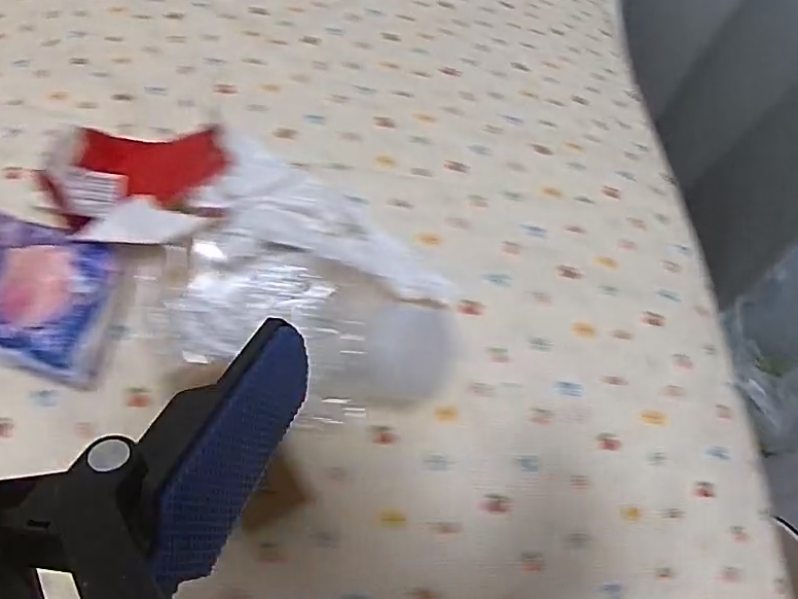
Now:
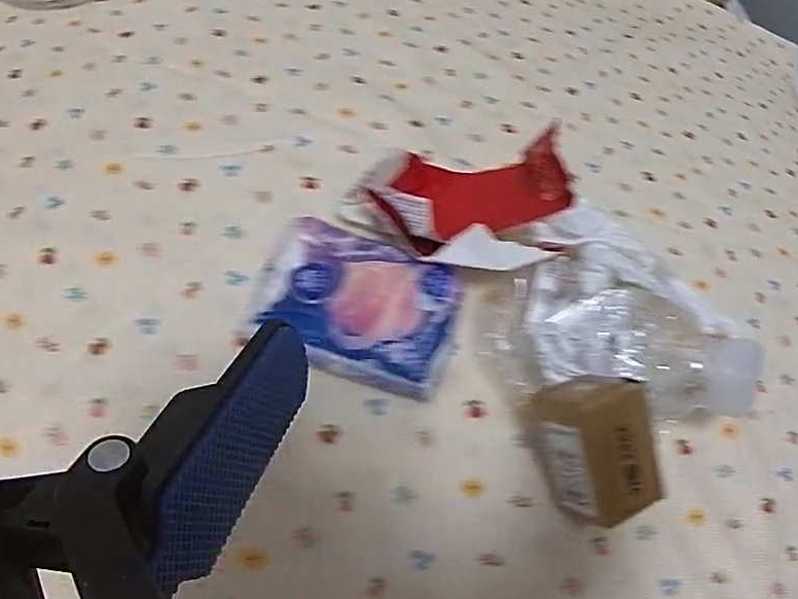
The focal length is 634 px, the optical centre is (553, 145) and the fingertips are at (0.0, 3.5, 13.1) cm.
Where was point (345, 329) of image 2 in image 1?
out of view
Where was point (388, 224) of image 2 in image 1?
[55, 206]
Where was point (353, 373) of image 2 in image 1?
[11, 362]
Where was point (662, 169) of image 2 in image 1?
[405, 112]
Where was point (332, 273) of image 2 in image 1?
out of view
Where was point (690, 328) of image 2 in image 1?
[385, 292]
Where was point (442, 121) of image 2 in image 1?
[155, 91]
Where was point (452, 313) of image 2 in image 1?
[107, 293]
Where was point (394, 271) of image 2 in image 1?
[47, 253]
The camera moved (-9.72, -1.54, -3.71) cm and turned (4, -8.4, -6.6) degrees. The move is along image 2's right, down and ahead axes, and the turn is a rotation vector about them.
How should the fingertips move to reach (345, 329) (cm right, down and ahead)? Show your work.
Match in image 1: out of view, so can't triangulate
Depth ≈ 20.4 cm
Right of the camera ≈ -7.2 cm
Down from the camera ≈ 6.3 cm
From the fingertips = (right, down, depth) − fingertips = (-7.2, 6.3, 20.4) − (0.0, 3.5, 13.1) = (-7.2, 2.8, 7.3) cm
Between the fingers? no
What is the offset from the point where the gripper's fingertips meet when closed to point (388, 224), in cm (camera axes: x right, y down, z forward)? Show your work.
Match in image 1: (55, 206)
Lens distortion: too large to triangulate
Depth ≈ 26.2 cm
Right of the camera ≈ -7.0 cm
Down from the camera ≈ 3.4 cm
From the fingertips = (right, down, depth) − fingertips = (-7.0, 3.4, 26.2) − (0.0, 3.5, 13.1) = (-7.0, -0.1, 13.1) cm
Between the fingers? no
